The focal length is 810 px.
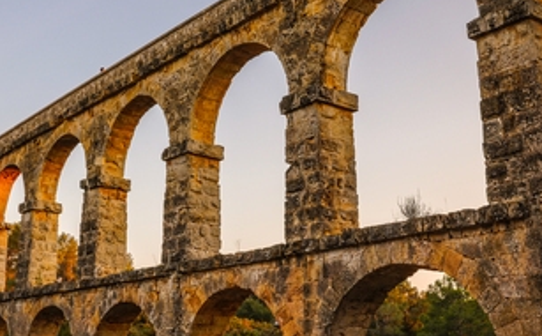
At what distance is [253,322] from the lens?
2607 cm

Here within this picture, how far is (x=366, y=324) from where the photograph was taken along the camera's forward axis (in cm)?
987

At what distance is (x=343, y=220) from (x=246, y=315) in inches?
717

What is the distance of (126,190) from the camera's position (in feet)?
49.0

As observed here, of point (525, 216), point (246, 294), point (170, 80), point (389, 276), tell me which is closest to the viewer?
point (525, 216)

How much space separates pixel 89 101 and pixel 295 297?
24.7ft

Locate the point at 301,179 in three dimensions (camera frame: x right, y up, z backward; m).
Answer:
(0.37, -0.14, -10.53)

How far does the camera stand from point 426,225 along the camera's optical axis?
28.4 feet

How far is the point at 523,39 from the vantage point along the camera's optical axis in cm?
840

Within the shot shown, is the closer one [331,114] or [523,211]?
[523,211]

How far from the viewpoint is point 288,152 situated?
10762 mm

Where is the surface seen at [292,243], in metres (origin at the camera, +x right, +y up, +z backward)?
(0.25, -0.92, -10.12)

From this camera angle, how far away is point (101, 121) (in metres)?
15.3

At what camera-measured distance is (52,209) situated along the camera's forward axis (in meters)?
17.4

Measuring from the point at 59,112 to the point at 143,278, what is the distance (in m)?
5.81

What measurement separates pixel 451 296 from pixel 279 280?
37.4 feet

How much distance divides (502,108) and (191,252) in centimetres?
540

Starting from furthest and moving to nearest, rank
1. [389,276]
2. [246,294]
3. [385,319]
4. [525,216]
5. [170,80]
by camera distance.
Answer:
[385,319] > [170,80] > [246,294] > [389,276] > [525,216]

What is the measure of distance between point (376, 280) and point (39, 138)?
10669 mm

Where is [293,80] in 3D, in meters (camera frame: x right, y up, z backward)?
(0.30, 1.19, -10.98)

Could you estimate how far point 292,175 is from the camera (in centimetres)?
1067

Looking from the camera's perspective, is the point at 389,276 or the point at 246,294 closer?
the point at 389,276

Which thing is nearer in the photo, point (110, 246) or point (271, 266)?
point (271, 266)
